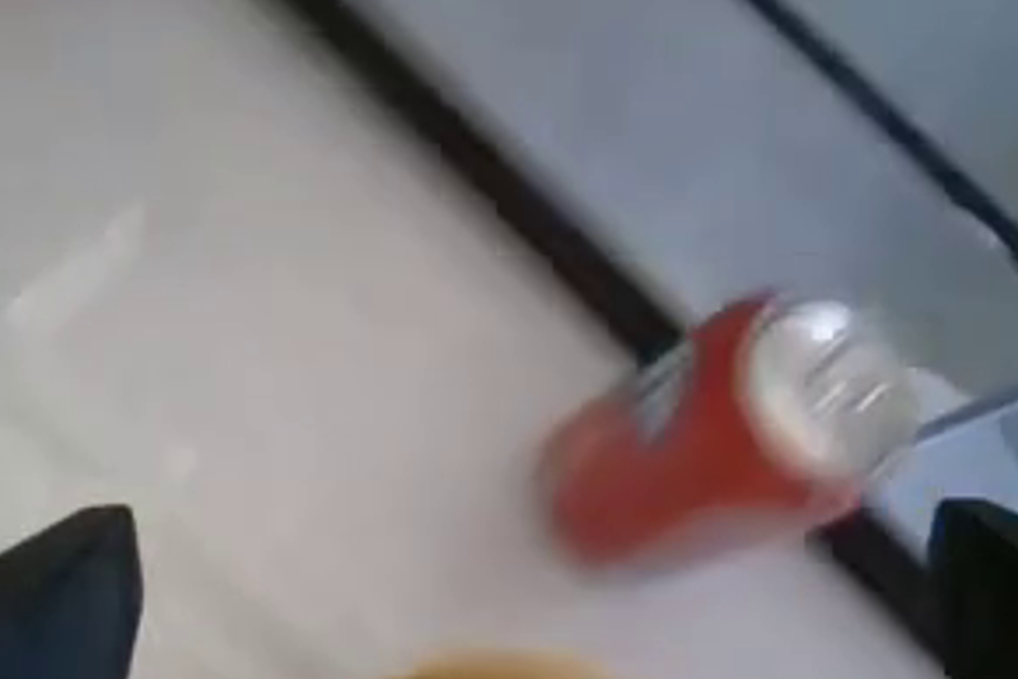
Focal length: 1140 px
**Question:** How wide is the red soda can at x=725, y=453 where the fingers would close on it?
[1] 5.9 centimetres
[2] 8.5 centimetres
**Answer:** [1]

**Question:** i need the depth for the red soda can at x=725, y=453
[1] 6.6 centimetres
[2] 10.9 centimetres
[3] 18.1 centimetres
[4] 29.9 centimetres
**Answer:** [4]

